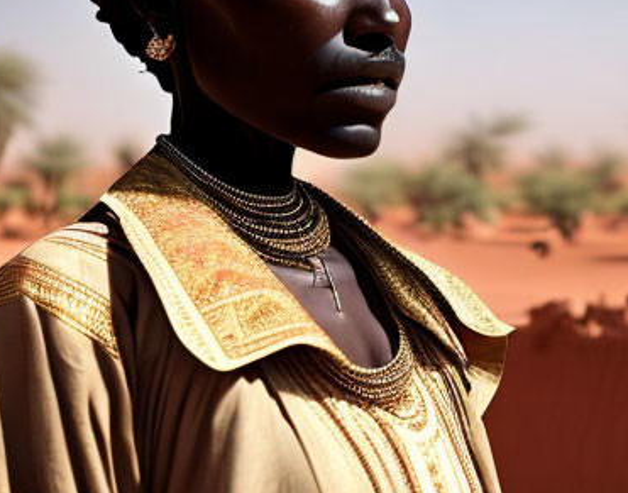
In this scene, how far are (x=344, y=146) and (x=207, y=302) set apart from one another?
27 centimetres

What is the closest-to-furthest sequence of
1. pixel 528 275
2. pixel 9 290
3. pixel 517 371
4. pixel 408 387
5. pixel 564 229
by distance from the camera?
pixel 9 290, pixel 408 387, pixel 517 371, pixel 528 275, pixel 564 229

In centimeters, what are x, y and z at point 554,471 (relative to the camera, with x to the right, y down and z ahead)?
(137, 128, 733)

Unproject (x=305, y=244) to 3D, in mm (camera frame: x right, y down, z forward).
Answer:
(-12, -3, 1800)

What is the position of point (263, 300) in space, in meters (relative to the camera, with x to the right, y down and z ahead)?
(-0.06, 0.07, 1.56)

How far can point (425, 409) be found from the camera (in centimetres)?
175

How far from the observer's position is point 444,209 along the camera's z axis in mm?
29373

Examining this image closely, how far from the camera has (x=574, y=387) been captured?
7323 mm

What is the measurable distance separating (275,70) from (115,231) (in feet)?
0.93

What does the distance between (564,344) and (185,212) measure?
6.07 metres

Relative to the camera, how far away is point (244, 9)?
5.10 feet

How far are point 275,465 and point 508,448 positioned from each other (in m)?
6.17

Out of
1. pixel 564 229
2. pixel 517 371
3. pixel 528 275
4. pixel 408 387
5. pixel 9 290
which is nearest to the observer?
pixel 9 290

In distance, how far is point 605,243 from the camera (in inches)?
1020

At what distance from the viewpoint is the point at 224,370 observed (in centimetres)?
144

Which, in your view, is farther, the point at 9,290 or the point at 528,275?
the point at 528,275

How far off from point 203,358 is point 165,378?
90 millimetres

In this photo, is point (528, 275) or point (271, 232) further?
point (528, 275)

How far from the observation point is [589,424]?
7.24m

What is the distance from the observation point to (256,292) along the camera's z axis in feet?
5.16

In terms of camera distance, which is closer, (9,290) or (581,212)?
(9,290)

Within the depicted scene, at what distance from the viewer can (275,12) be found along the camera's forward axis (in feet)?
5.07

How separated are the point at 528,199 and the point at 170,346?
30164mm
